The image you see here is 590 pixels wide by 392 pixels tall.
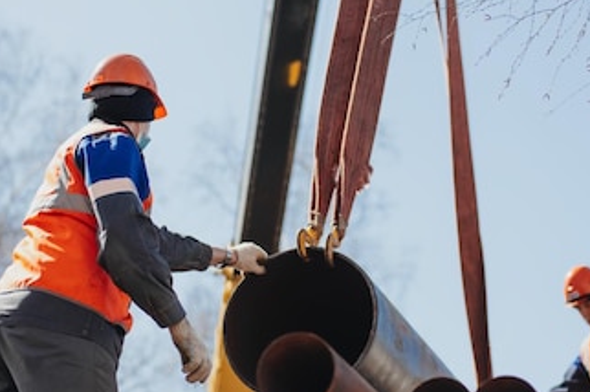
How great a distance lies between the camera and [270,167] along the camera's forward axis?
8.21 m

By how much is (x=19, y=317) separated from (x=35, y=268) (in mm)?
187

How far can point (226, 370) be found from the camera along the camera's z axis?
7763 millimetres

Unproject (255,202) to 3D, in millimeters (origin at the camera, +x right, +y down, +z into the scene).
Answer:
(-255, 42, 8257)

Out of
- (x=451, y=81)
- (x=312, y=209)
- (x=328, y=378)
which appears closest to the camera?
(x=328, y=378)

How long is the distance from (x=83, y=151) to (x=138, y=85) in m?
0.41

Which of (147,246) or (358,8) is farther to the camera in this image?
(358,8)

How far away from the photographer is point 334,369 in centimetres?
307

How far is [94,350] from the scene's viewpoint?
3.83 meters

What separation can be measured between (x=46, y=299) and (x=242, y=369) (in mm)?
764

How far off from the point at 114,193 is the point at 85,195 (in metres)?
0.22

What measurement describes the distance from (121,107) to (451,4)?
5.03 feet

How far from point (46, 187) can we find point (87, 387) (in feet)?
2.56

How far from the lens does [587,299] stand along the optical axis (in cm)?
650

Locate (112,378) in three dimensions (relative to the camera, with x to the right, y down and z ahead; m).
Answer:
(-0.56, 0.56, 3.89)

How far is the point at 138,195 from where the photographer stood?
4038 millimetres

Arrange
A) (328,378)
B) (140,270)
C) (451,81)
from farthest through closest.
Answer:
(451,81)
(140,270)
(328,378)

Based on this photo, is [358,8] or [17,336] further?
[358,8]

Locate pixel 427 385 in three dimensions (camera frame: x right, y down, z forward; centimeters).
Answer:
(34, 49, 328)

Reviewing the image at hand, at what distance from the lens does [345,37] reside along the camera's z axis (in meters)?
5.22

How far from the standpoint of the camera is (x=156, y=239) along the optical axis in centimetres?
394

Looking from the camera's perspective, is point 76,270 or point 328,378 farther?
point 76,270

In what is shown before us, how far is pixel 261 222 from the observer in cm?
827
